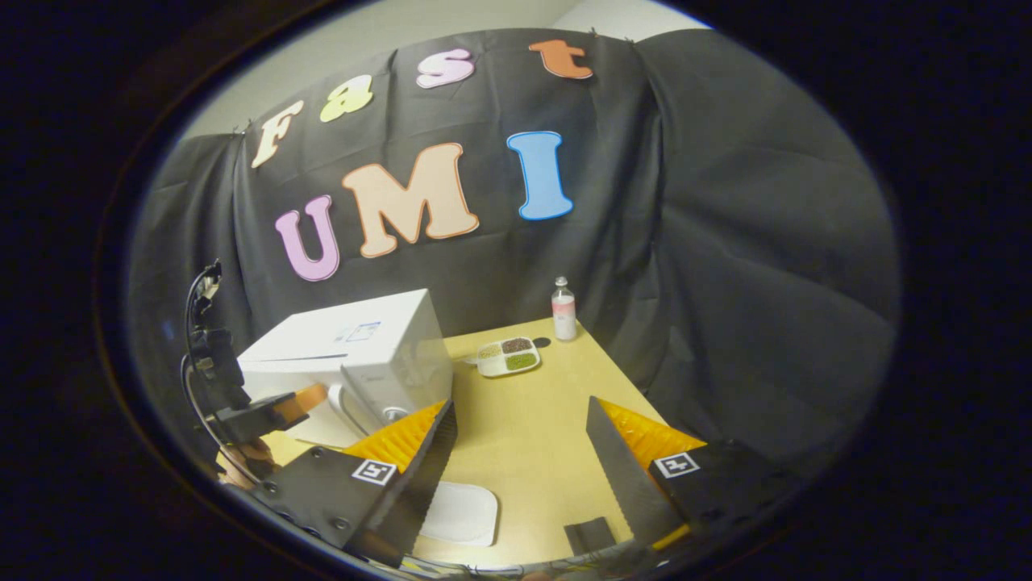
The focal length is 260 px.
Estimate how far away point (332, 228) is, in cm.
61.3
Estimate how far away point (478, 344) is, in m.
0.748
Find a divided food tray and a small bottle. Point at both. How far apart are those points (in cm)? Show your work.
Divided food tray: pixel (506, 356), depth: about 64.9 cm
Small bottle: pixel (564, 311), depth: about 64.9 cm
Gap across the image: about 19.7 cm
Depth gap = 64.9 - 64.9 = 0.0 cm
Straight-line distance = sqrt(gap across the image^2 + depth gap^2) = sqrt(19.7^2 + 0.0^2) = 19.7 cm
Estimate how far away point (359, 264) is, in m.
0.672
